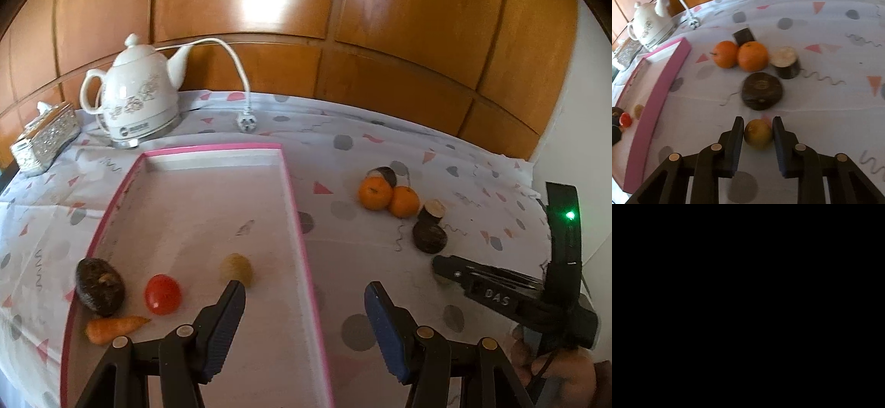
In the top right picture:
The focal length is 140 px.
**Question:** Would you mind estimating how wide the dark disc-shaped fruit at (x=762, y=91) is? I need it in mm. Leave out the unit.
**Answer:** 43

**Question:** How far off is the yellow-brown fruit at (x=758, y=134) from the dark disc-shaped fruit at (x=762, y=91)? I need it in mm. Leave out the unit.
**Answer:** 46

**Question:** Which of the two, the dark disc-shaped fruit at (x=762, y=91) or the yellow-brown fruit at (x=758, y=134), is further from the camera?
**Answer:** dark disc-shaped fruit

